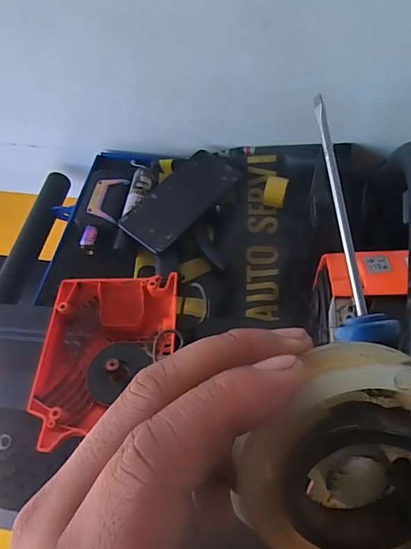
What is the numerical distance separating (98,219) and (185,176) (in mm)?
127

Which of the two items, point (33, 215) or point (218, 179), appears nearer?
point (218, 179)

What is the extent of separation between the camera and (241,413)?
0.334 ft

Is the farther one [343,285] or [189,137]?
[189,137]

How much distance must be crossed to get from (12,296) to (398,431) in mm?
566

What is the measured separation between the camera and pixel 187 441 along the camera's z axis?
3.81 inches

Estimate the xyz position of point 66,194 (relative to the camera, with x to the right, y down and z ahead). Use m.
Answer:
(-0.220, -0.126, 0.651)

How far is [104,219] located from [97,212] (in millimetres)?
14

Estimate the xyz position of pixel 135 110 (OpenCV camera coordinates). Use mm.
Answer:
(-97, -229, 571)

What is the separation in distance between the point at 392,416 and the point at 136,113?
0.551 m

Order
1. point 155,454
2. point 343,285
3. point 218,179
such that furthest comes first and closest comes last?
point 218,179
point 343,285
point 155,454

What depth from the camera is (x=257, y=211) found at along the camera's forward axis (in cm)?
54.4

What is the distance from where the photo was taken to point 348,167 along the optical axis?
1.756 feet

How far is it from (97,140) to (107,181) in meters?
0.099

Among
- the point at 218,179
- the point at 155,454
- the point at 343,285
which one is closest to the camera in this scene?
the point at 155,454

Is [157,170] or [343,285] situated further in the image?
[157,170]

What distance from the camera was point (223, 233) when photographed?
1.762 feet

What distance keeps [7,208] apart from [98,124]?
555 mm

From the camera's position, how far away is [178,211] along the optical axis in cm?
51.5

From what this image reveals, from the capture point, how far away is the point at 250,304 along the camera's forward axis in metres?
0.484

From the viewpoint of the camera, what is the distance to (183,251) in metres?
0.505

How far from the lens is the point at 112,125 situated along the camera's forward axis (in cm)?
59.5

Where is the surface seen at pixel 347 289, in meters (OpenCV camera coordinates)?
(0.116, 0.012, 0.334)
